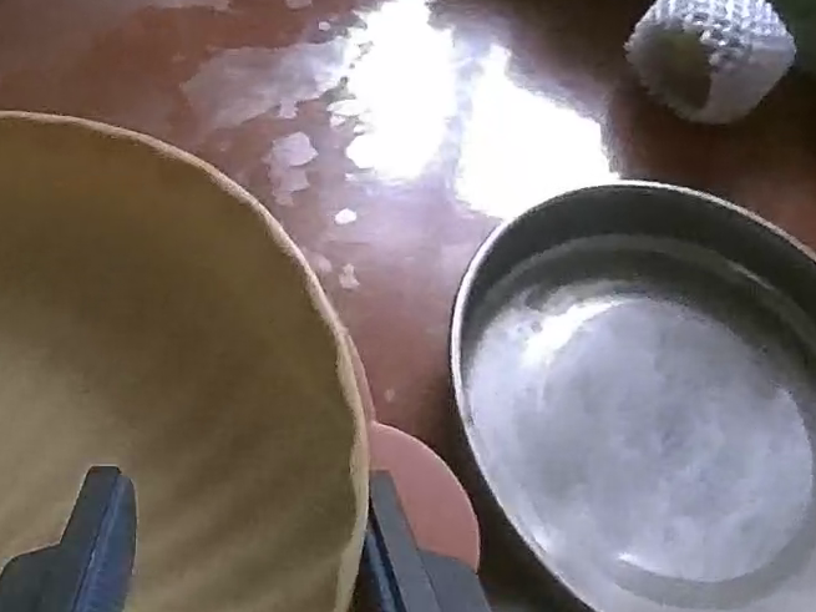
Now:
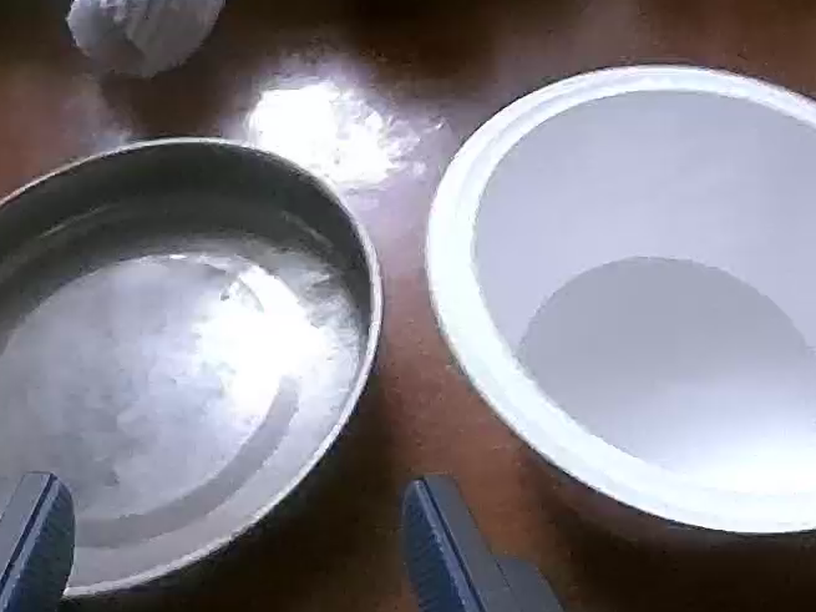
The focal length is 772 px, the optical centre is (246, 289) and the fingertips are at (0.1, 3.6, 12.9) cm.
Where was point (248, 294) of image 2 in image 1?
[784, 405]
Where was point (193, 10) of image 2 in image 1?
[755, 87]
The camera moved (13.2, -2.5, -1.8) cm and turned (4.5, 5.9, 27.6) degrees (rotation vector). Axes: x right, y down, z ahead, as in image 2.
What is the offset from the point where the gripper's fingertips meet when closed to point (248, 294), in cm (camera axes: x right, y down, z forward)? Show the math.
Match in image 1: (784, 405)
Lens distortion: too large to triangulate
Estimated depth ~ 20.8 cm
Right of the camera = (x - centre x) * depth / focal length = (248 - 246) * 20.8 / 772 = 0.1 cm
Down from the camera = (y - centre y) * depth / focal length = (294 - 289) * 20.8 / 772 = 0.1 cm
Offset = (right, down, depth) - fingertips = (0.1, 0.1, 20.8) - (0.1, 3.6, 12.9) = (0.0, -3.5, 7.9) cm
Would closing now pinch that exact spot? no
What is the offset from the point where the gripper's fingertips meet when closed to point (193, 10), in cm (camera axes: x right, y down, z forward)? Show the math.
Match in image 1: (755, 87)
Lens distortion: too large to triangulate
Estimated depth ~ 27.3 cm
Right of the camera ~ -2.0 cm
Down from the camera ~ -10.4 cm
Offset = (right, down, depth) - fingertips = (-2.0, -10.4, 27.3) - (0.1, 3.6, 12.9) = (-2.1, -14.0, 14.4) cm
Would closing now pinch that exact spot? no
